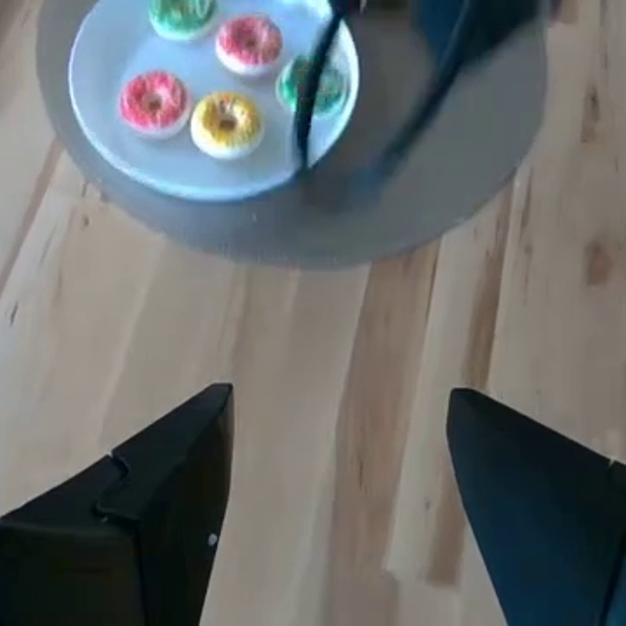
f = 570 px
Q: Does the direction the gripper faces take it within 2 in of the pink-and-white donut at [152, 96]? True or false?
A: False
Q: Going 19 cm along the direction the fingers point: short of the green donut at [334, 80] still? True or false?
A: True
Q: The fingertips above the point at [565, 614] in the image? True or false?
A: True.
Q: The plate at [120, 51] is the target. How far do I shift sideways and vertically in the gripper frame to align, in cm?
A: It's 14.4 cm left and 10.0 cm up.
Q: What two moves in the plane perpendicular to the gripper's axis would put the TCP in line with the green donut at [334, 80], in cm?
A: Go 1.2 cm right and 7.9 cm up.
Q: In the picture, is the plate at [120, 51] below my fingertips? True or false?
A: False.
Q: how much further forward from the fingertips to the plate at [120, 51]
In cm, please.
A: 35.8 cm more.
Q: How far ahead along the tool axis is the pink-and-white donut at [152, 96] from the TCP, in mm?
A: About 322 mm, forward only.
